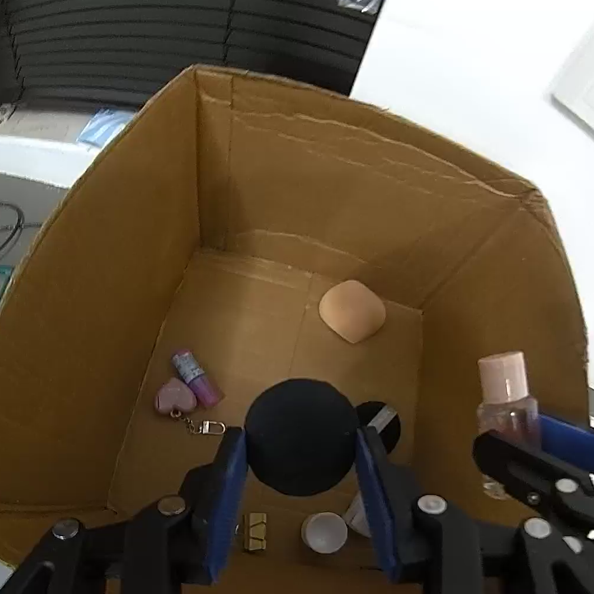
**Question:** how wide would u say the black round sponge at (300, 427) is
(in centimeters) Number only.
**Answer:** 3.9

**Question:** Of the two, the bottle at (506, 409) and the cardboard box at (245, 194), which is closest to the camera?
**Answer:** bottle

**Question:** What's the spatial distance between the black round sponge at (300, 427) and the bottle at (506, 409), in centimeters? Number only.
**Answer:** 7.9

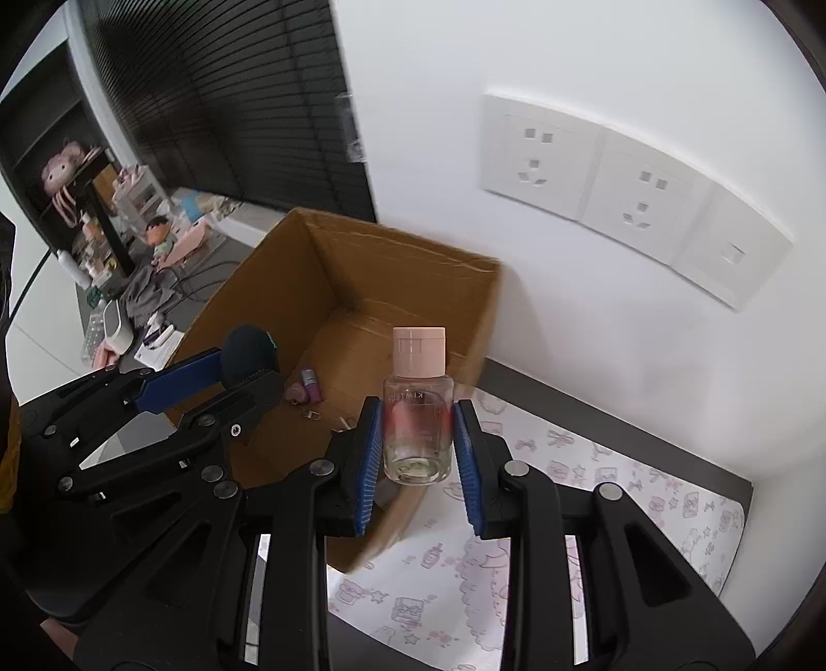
**Question:** how wide would u say the bottle at (417, 390) is
(in centimeters) Number only.
**Answer:** 2.5

**Question:** Of the two, the bottle at (417, 390) and the cardboard box, which is closest to the camera?
**Answer:** bottle

**Question:** What's the spatial distance between the cardboard box at (328, 283) and the bottle at (417, 390), in centimeters? Number only.
**Answer:** 40.4

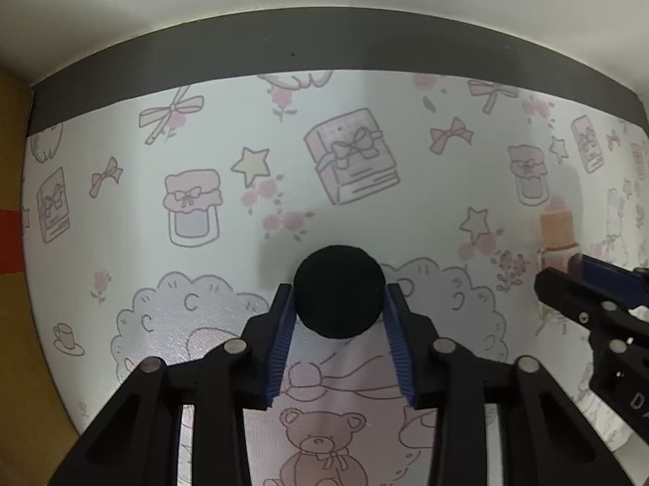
**Question:** What's the spatial distance between the black round sponge at (339, 284) and the dark strip at (292, 38), in centimeters? Number only.
**Answer:** 12.9

